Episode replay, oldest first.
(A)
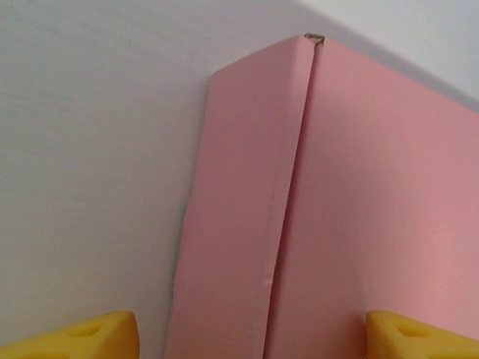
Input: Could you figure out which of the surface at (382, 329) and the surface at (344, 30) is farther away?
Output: The surface at (344, 30)
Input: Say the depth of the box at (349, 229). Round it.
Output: 3 in
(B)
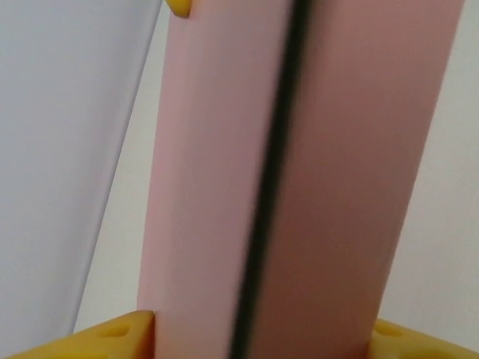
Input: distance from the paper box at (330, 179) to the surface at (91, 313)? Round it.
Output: 19 in
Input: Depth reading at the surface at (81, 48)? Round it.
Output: 19 in
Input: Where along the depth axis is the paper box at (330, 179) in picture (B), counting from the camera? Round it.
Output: 2 in
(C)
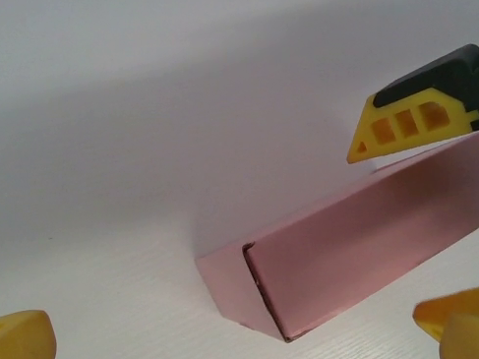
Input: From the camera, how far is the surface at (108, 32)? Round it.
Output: 10 in
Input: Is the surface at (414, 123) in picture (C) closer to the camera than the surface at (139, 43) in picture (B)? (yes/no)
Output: Yes
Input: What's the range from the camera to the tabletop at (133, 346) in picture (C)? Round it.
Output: 9 in
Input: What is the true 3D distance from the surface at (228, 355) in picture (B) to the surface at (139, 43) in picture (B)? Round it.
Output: 20 in
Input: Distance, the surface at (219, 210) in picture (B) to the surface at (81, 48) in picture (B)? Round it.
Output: 19 in
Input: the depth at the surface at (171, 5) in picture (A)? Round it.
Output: 4 in
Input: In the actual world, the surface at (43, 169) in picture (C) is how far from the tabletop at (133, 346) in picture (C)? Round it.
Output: 5 in
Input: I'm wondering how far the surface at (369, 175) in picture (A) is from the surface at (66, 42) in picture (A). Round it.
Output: 3 in
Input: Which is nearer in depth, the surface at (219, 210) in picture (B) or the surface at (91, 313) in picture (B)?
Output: The surface at (219, 210) in picture (B)
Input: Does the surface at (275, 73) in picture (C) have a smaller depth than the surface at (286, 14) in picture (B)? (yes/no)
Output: No
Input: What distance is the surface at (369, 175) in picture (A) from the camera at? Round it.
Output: 3 in
